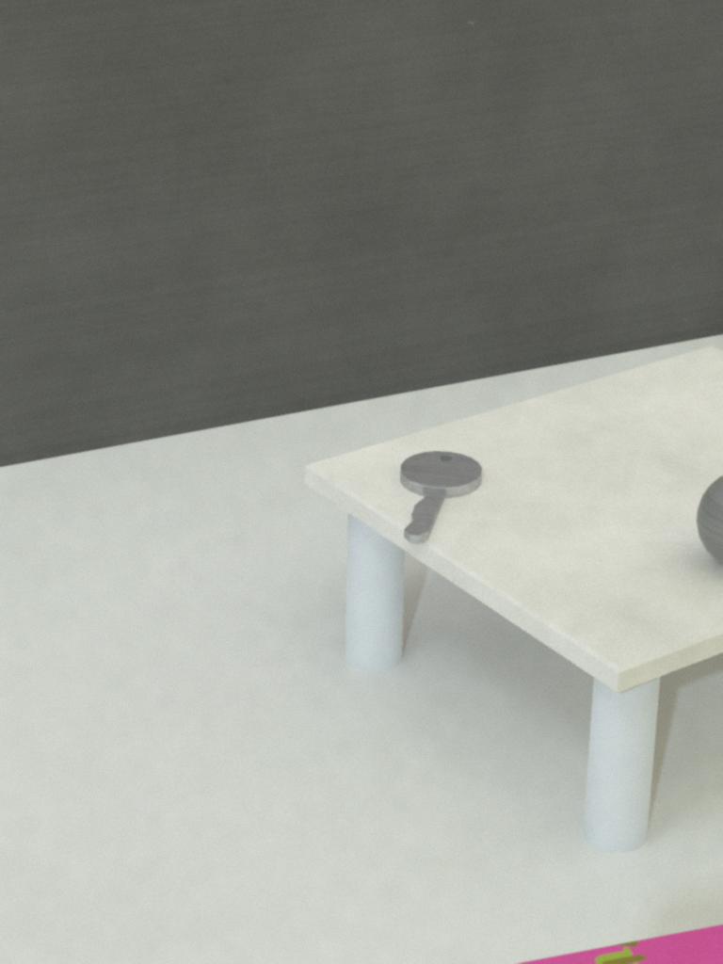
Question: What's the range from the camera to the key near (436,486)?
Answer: Around 73.9 centimetres.

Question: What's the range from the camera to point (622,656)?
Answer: Around 65.8 centimetres.

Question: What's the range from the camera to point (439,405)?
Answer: Around 96.2 centimetres.

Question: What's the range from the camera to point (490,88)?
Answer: Around 93.1 centimetres.

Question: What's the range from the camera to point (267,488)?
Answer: Around 89.5 centimetres.

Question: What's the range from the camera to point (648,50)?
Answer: Around 95.4 centimetres.

